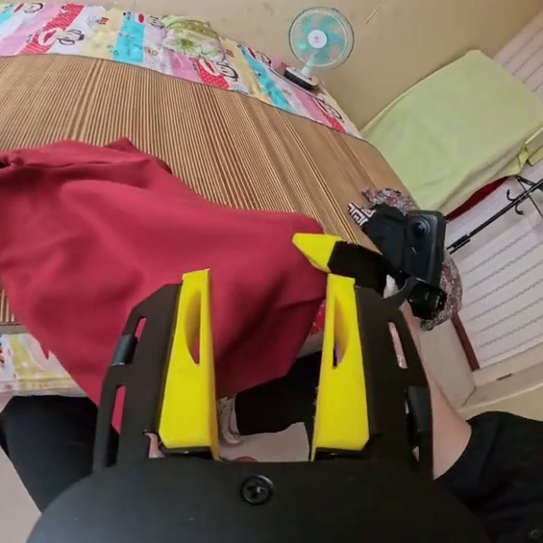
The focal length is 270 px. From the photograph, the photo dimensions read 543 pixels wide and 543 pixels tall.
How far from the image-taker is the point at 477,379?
2.249 metres

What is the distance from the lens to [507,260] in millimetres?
2055

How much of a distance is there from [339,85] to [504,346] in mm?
2949

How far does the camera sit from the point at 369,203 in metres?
1.014

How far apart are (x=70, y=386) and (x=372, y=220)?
91.9cm

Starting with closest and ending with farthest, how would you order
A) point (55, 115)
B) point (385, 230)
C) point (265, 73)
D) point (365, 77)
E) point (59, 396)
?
point (59, 396)
point (55, 115)
point (385, 230)
point (265, 73)
point (365, 77)

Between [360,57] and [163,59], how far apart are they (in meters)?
1.626

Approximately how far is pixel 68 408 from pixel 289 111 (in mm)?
1324

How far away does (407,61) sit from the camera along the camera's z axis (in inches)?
69.87

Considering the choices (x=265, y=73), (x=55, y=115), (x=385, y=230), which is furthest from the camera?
(x=265, y=73)

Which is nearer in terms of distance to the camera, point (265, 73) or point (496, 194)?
point (265, 73)

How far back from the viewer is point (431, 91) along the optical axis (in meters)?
1.903

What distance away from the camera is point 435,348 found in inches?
86.28

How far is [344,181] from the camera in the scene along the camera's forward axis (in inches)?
39.98

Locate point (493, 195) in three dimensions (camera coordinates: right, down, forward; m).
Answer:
(2.128, -0.742, 2.021)

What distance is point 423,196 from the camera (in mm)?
2097

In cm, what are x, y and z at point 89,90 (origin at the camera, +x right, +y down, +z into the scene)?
(-51.8, -52.2, 56.9)

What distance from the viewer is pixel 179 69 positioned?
2.996 feet

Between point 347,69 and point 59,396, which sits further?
point 347,69

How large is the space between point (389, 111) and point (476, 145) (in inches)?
34.30

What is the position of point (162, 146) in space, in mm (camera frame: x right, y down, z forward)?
(-273, -316, 611)

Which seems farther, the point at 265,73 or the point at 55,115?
the point at 265,73

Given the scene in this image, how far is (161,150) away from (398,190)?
1108mm
